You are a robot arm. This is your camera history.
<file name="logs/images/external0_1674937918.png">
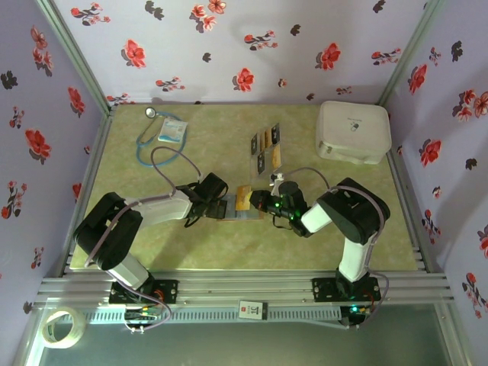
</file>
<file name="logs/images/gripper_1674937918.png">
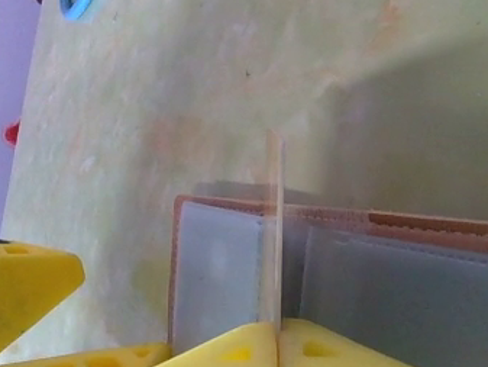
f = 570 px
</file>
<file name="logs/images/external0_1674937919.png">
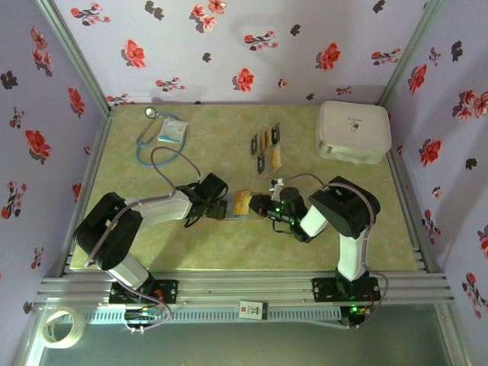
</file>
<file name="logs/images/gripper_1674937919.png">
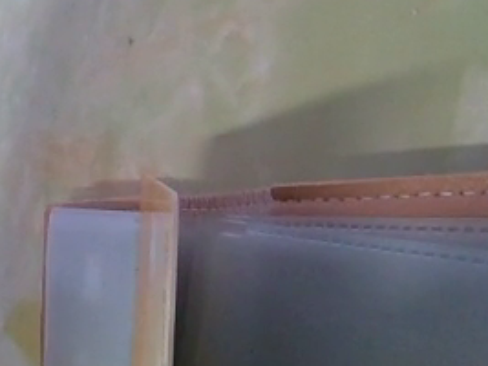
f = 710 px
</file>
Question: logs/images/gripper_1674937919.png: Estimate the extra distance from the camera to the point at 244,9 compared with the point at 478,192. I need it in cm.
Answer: 5.3 cm

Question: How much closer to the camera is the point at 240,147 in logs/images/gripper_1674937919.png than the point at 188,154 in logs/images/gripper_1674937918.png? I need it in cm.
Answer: 8.6 cm

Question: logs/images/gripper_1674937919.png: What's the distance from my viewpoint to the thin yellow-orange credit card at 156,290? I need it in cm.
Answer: 12.6 cm

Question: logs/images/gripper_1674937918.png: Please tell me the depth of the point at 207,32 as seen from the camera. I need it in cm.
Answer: 22.0 cm

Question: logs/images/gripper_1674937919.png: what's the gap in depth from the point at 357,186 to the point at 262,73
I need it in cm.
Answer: 3.0 cm

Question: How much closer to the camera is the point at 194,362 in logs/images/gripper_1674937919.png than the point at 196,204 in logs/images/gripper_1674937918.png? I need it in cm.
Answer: 5.0 cm

